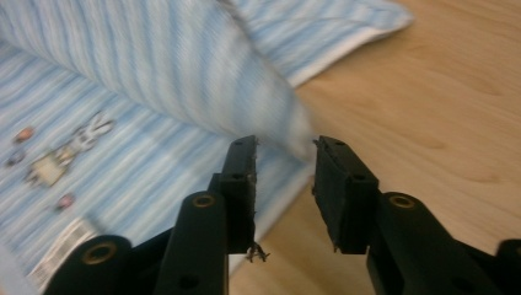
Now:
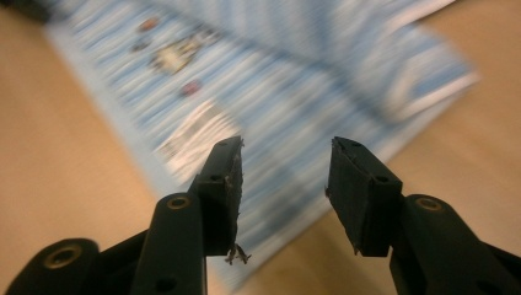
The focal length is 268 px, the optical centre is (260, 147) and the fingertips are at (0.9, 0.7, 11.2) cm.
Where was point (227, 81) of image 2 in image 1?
[100, 192]
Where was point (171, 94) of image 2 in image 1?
[47, 209]
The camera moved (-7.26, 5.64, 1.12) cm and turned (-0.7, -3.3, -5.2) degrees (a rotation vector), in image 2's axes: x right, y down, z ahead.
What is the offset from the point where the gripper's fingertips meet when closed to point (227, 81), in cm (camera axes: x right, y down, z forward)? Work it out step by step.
In image 1: (100, 192)
Lens distortion: small
With the camera's turn undone = (100, 192) rotated by (0.7, 3.3, 5.2) degrees = (117, 174)
Disparity in x = 117 − 227 = -110 px
Pixels from centre = 117 − 260 = -143 px
Depth = (focal length × move right − pixels from centre × move ahead) / disparity = (268 × (-7.26) − (-143) × 1.12) / (-110) = (-1945.68 − (-160.16)) / (-110) = -1785.52 / (-110) = 16.2 cm
Right of the camera = (x − centre x) × depth / focal length = (227 − 260) × 16.2 / 268 = -2.0 cm
Down from the camera = (y − centre y) × depth / focal length = (81 − 147) × 16.2 / 268 = -4.0 cm
Offset = (right, down, depth) − fingertips = (-2.0, -4.0, 16.2) − (0.9, 0.7, 11.2) = (-2.9, -4.7, 5.0) cm
Between the fingers? no
